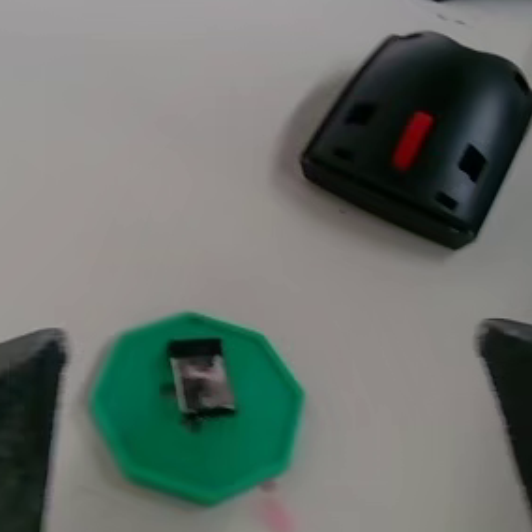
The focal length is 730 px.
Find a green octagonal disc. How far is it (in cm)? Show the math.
Position in the image: (206, 463)
Endpoints: (101, 378), (294, 437)
Size in the image = √((294 − 101)² + (437 − 378)²) = 202 px
Physical size ≈ 4.6 cm
Distance from the camera = focal length × physical size ÷ size in the image = 730 × 4.6 ÷ 202 = 16.6 cm
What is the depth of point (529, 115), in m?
0.237
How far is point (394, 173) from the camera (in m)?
0.213
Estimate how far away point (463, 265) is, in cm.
21.6
